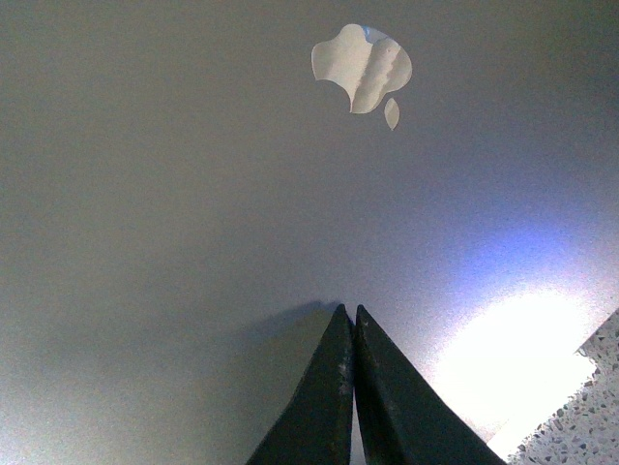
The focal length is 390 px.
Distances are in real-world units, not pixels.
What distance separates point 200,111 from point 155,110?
0.042 ft

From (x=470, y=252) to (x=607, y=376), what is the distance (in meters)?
0.067

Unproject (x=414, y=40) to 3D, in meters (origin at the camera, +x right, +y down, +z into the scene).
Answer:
(0.032, -0.060, 0.116)

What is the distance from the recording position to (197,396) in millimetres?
99

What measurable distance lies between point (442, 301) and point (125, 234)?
8.7 centimetres

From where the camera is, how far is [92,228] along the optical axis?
0.103 m

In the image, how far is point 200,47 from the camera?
11.3 cm

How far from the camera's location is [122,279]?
102 mm

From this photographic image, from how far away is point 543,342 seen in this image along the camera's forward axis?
0.343ft

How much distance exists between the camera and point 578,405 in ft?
0.403

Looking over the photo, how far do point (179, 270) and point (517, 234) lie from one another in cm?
9.4

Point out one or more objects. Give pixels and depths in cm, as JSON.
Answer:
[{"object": "lid", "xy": [194, 195], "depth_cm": 10.5}]

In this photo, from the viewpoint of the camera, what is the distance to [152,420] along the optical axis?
0.097 meters

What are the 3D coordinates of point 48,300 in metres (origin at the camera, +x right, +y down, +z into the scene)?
(-0.068, 0.016, 0.100)

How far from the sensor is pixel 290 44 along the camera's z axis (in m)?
0.114
